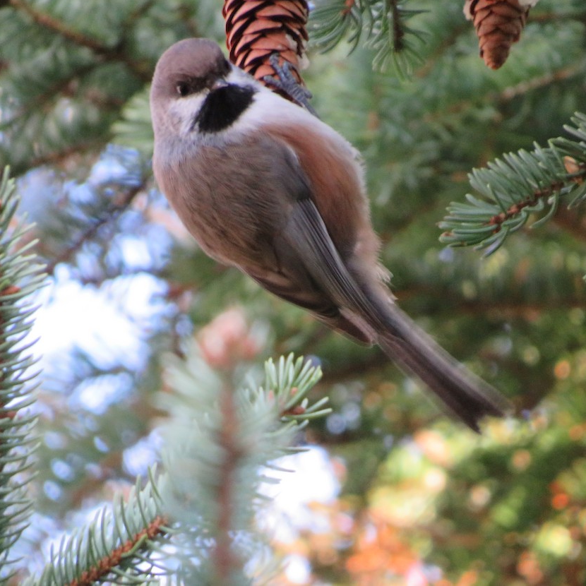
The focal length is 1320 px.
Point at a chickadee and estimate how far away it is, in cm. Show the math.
Pixel: (286, 208)
Edge pixels: (157, 62), (476, 428)
Span in pixels = sqrt((476 - 157)**2 + (428 - 62)**2) = 486 px
Physical span ~ 13.7 cm
Depth = focal length * physical span / span in pixels = 1320 * 13.7 / 486 = 37.2 cm
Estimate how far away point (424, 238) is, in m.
0.432
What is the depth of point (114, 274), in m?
0.444
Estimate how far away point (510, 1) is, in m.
0.283
